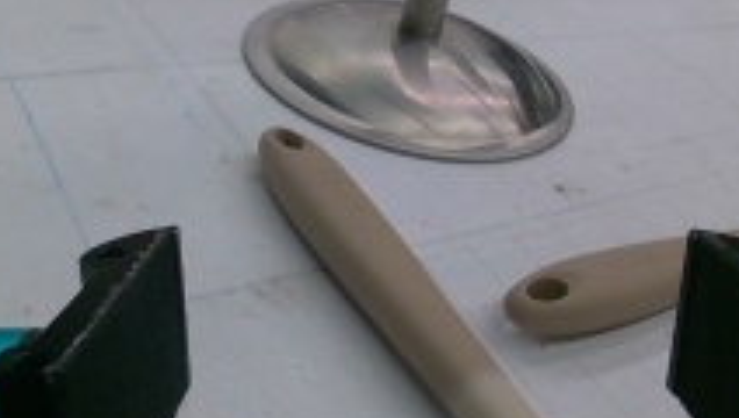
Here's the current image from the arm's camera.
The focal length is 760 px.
<question>Camera-to-surface at x=461, y=127 range?</question>
<answer>about 30.1 centimeters</answer>
<question>Check whether the surface at x=667, y=245 lies at a greater depth than the surface at x=437, y=357. Answer yes or no.</question>
<answer>yes</answer>
<question>Is the surface at x=169, y=33 in front of the surface at x=298, y=339, as seen from the camera? Answer yes or no.</question>
<answer>no</answer>
<question>I need to know which is nearer the camera, the surface at x=583, y=276 or the surface at x=413, y=12.</question>
<answer>the surface at x=583, y=276</answer>
<question>How far is the surface at x=437, y=357 located from the surface at x=169, y=33?</question>
<answer>about 20.6 centimeters</answer>
